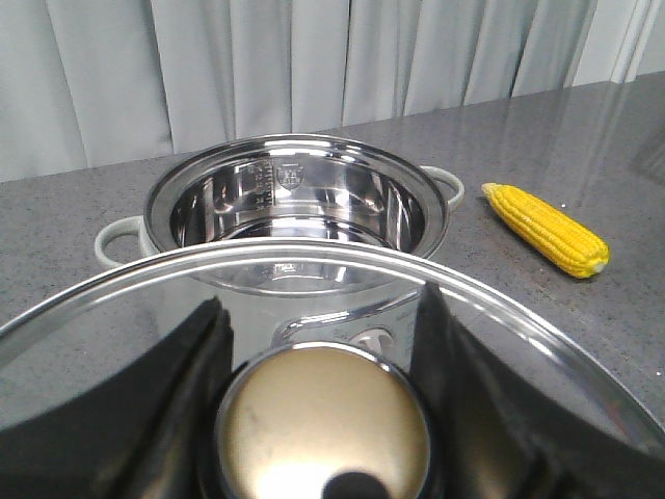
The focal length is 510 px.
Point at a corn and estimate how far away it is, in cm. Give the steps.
Pixel: (572, 246)
Edges: (531, 243), (555, 209)
Size in pixels = sqrt((555 - 531)^2 + (243 - 209)^2) = 42 px
Real size: about 4.7 cm
Distance from the camera = focal length * real size / size in pixels = 510 * 4.7 / 42 = 57.1 cm
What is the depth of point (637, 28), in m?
1.060
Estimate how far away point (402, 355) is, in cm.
19.3
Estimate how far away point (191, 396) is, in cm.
9.1
